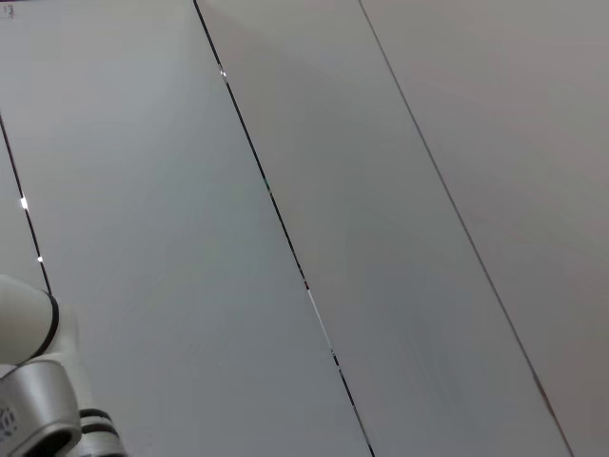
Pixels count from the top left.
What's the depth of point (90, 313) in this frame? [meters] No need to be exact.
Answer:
0.89 m
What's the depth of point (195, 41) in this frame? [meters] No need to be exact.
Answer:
1.13 m
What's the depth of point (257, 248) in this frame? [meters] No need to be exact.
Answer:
1.02 m
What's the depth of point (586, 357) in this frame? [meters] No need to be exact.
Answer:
0.59 m
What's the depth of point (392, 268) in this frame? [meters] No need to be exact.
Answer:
0.82 m
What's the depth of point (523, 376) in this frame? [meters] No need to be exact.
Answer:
0.66 m
